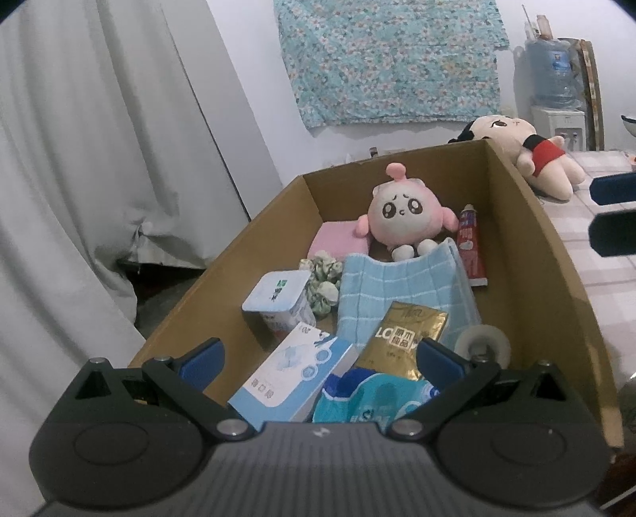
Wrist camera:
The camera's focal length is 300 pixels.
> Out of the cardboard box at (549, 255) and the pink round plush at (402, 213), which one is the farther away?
the pink round plush
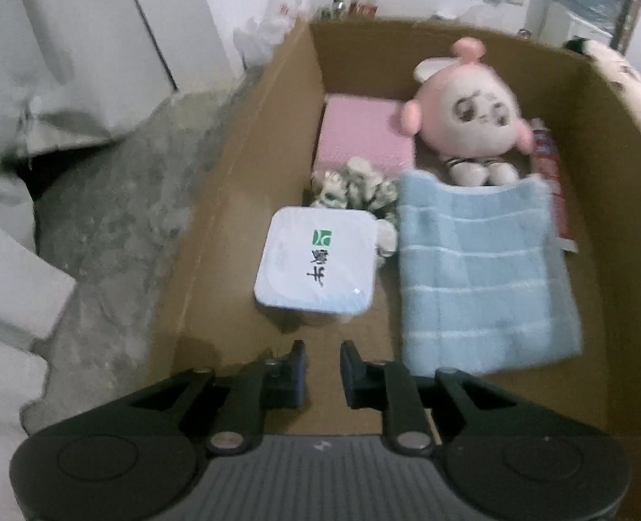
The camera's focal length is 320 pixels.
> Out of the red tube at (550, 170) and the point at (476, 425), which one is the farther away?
the red tube at (550, 170)
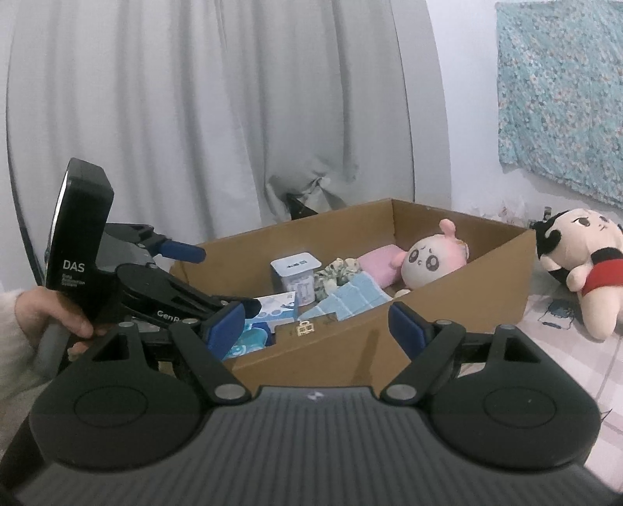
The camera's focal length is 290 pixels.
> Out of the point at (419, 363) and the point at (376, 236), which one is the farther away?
the point at (376, 236)
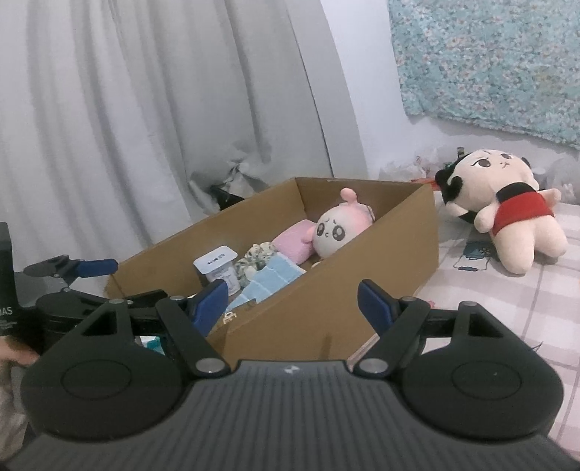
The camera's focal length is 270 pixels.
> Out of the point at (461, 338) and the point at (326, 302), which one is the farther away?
the point at (326, 302)
